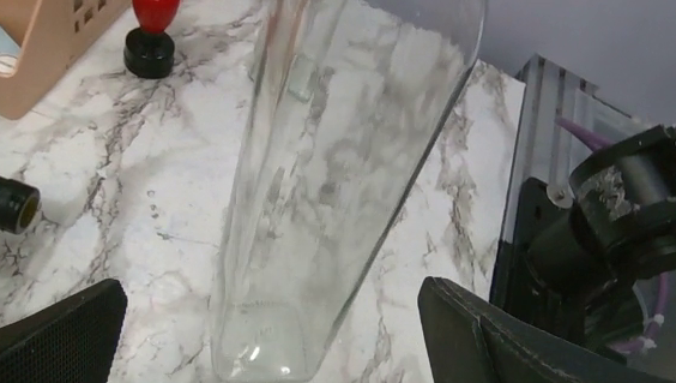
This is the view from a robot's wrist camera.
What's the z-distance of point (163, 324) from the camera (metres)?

0.318

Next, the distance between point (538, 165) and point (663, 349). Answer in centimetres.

20.4

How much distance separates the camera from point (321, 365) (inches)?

13.5

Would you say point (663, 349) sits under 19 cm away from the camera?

No.

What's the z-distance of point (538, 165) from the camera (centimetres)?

55.6

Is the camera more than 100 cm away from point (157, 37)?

No.

